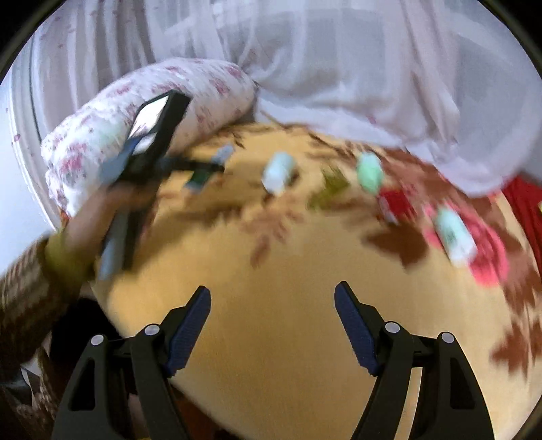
The distance from the camera to the blanket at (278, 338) is 15 cm.
To grasp the white bottle, the gripper must open about 5 cm.
From the lens, the green bottles are about 31 cm away.
